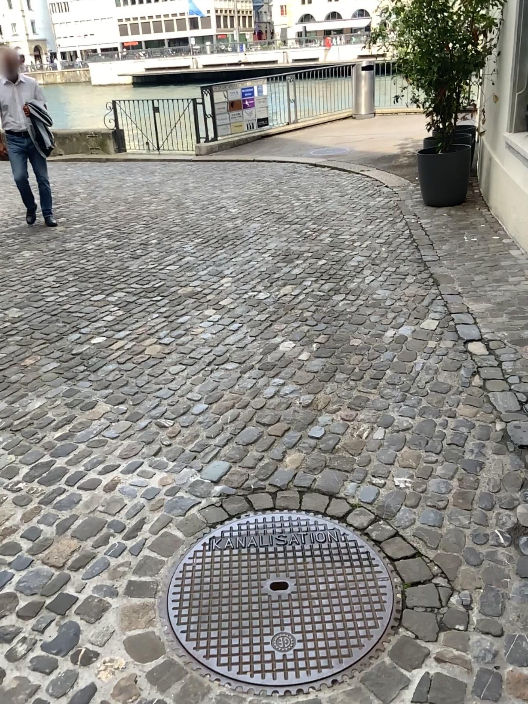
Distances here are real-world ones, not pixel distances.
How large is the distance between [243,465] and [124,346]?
1.45 metres

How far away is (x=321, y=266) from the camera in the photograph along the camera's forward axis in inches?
194

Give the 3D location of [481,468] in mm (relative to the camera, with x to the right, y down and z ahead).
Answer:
(841, 451, 2460)

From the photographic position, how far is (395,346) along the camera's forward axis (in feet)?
11.6

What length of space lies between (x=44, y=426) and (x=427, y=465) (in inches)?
67.8

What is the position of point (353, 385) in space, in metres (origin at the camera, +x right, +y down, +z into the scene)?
(0.44, 0.17, 3.14)

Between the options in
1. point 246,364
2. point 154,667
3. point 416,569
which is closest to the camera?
point 154,667

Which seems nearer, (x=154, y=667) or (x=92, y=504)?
(x=154, y=667)

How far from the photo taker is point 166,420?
9.53 ft

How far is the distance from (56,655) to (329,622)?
2.52 feet

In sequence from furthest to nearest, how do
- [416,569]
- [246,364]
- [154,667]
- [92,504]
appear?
1. [246,364]
2. [92,504]
3. [416,569]
4. [154,667]

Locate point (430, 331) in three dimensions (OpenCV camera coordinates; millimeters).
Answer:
(974, -118, 3698)

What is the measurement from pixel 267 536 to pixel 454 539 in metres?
0.62

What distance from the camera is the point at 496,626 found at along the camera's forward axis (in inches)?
70.0

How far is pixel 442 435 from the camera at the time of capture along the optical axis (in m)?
2.69

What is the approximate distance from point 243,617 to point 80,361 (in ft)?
6.85

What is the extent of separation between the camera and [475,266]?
186 inches

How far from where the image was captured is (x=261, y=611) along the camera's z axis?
74.2 inches

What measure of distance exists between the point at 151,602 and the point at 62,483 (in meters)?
0.77

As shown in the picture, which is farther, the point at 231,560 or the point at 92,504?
the point at 92,504

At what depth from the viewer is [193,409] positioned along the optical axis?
9.82 ft

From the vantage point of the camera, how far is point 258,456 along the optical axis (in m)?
2.62

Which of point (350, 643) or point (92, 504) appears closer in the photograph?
point (350, 643)
